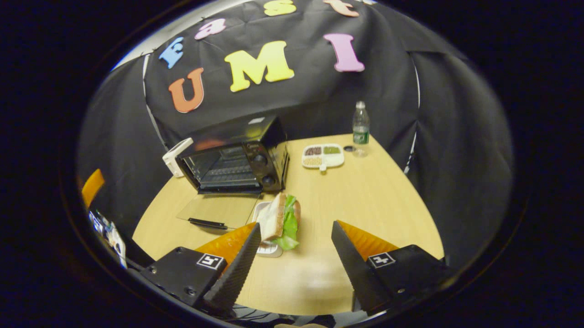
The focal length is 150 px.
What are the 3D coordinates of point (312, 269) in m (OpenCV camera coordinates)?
(0.039, 0.233, 0.222)

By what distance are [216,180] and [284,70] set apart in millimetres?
673

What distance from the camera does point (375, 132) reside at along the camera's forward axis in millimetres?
744

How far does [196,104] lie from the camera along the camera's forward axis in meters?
0.703

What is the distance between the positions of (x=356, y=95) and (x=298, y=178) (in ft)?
1.925

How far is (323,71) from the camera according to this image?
0.577 m

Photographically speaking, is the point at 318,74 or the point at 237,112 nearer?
the point at 318,74

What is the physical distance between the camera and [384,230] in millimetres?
253

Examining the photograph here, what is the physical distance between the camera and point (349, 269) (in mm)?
76

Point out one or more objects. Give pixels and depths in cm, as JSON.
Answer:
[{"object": "worktop", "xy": [378, 200], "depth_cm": 33.2}, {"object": "snack tray", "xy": [322, 156], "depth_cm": 54.1}, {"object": "sandwich", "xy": [282, 220], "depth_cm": 23.7}]

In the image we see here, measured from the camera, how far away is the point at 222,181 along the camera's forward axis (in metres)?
0.495

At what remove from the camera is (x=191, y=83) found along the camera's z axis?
60.6cm

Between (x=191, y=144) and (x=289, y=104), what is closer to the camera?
(x=191, y=144)

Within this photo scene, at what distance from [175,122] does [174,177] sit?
473 mm

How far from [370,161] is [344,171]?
0.118 metres

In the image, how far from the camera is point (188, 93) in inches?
25.56

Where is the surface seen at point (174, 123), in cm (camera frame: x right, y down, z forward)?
(-90.4, -37.5, 78.2)
